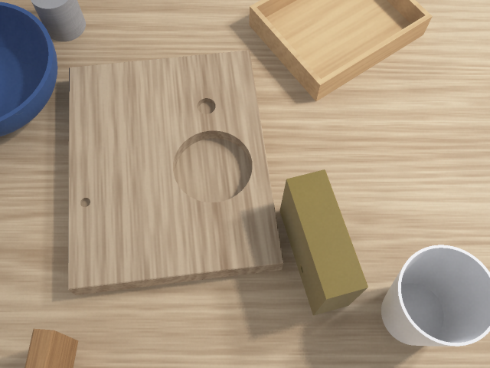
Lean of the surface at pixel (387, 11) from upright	90 degrees
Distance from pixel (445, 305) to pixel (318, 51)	7.8 in
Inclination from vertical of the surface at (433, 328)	90 degrees
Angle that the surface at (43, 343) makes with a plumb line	90 degrees
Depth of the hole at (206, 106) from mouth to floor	0.2 in
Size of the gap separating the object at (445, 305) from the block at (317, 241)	0.5 in
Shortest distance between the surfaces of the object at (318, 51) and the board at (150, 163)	0.8 in
